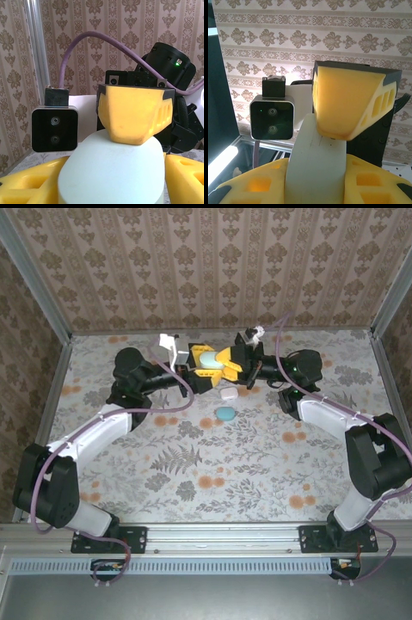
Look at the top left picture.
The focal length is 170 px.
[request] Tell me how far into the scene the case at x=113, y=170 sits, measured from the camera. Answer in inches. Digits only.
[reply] 2.3
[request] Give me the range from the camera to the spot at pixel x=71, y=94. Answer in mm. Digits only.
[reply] 788
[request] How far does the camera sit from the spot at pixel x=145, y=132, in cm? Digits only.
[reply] 7.4
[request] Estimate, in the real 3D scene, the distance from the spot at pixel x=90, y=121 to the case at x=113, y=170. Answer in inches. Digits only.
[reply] 4.4
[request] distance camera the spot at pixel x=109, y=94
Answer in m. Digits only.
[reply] 0.091
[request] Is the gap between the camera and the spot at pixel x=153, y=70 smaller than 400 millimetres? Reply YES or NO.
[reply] YES.
